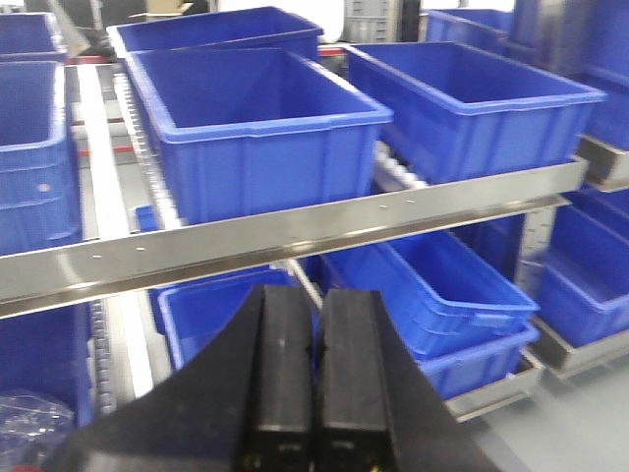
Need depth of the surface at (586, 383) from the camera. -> around 154.6 cm
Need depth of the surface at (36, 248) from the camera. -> around 68.7 cm
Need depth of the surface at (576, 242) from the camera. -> around 166.9 cm
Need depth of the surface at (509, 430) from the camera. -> around 138.0 cm
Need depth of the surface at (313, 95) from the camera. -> around 100.8 cm
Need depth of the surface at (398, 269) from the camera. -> around 108.9 cm
